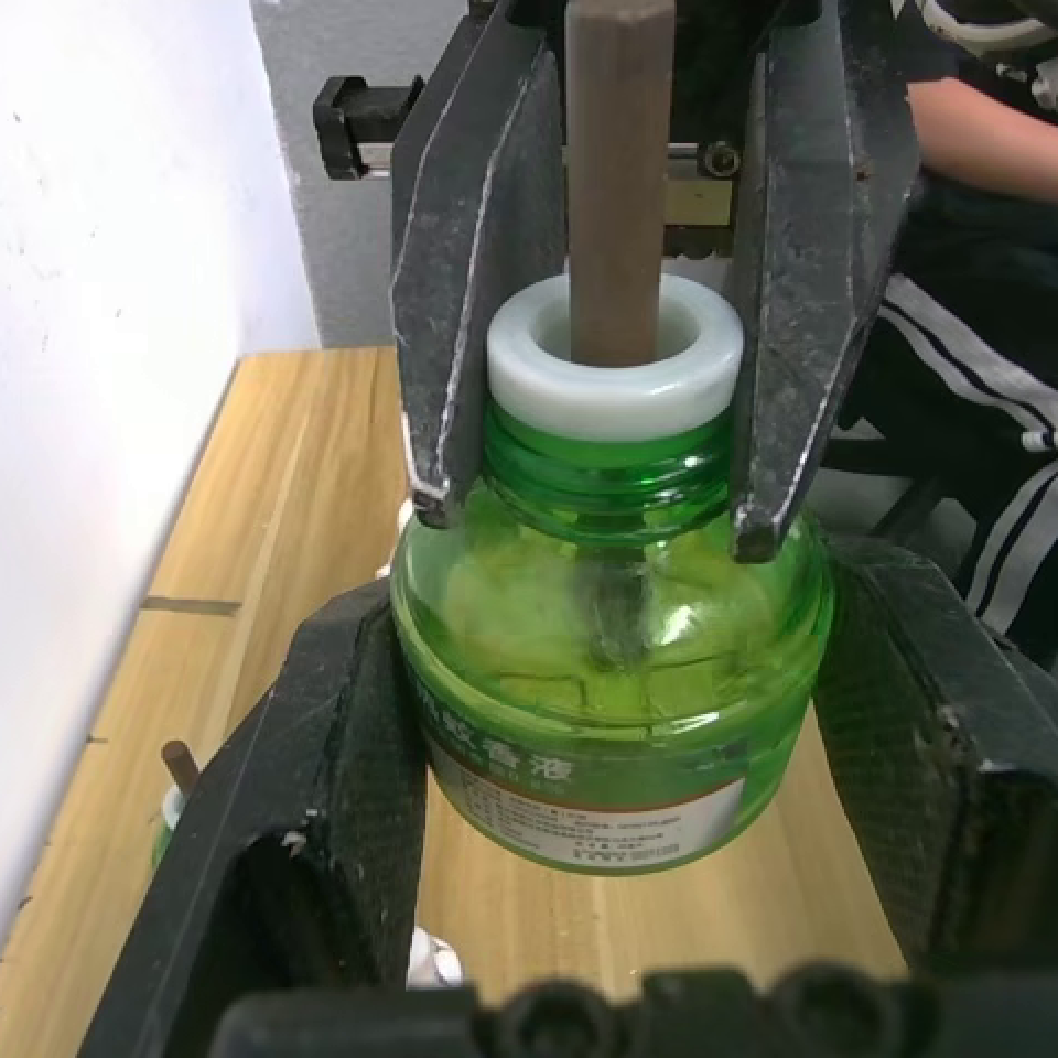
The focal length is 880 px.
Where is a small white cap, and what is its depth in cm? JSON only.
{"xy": [675, 395], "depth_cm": 6.2}
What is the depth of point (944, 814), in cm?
6.4
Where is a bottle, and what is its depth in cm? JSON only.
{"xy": [611, 673], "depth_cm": 7.1}
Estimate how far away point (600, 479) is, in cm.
6.7
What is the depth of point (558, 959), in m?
0.248
